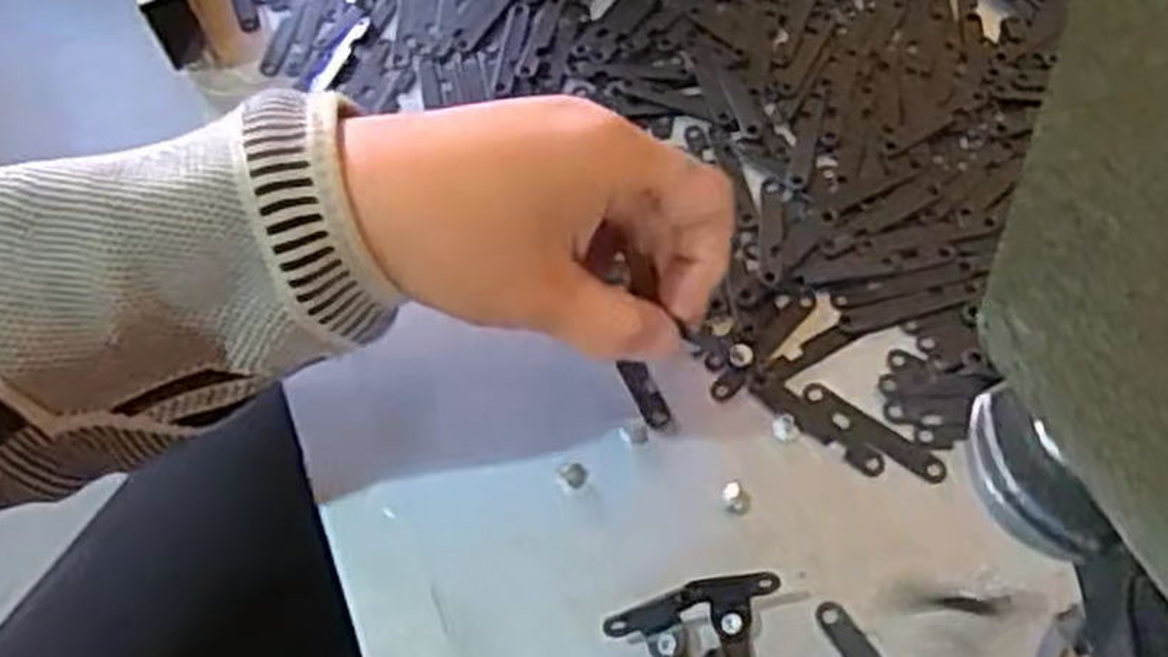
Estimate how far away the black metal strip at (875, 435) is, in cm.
38.1
